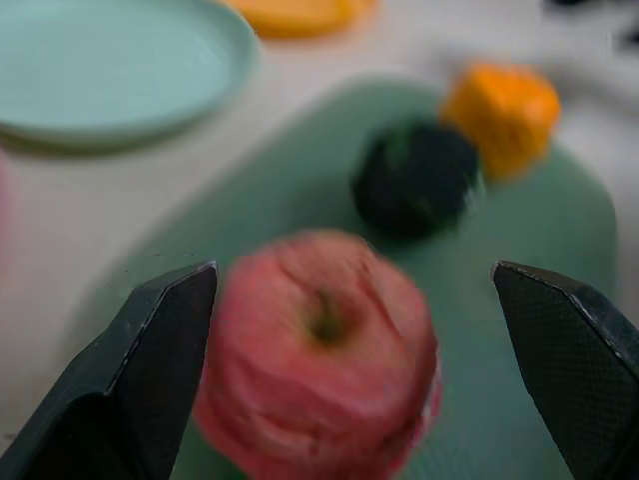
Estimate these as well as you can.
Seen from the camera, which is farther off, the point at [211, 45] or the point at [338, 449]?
point at [211, 45]
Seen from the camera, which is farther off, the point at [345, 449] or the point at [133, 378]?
point at [345, 449]
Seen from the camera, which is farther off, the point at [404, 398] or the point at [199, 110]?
point at [199, 110]
